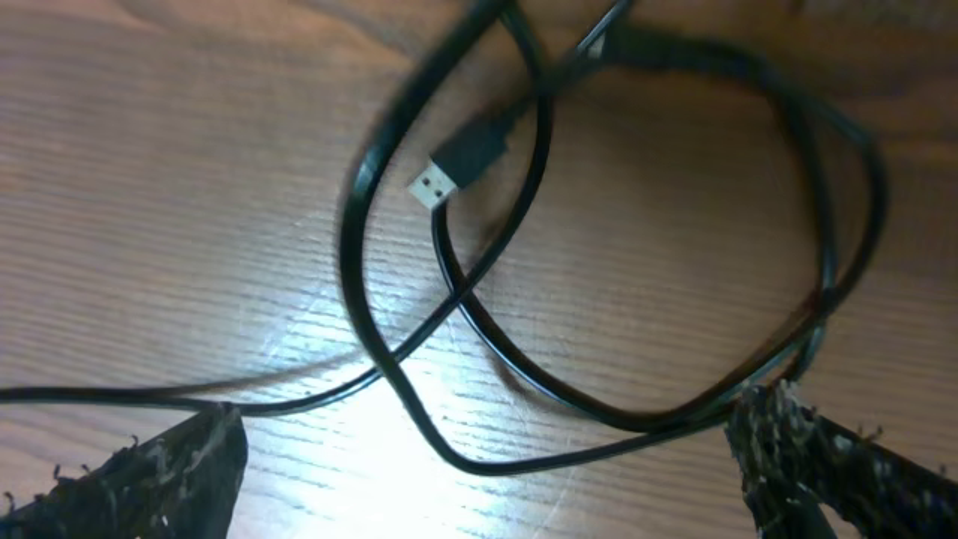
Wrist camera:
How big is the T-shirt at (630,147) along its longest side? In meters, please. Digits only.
not in view

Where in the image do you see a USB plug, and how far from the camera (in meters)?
(451,168), 0.160 metres

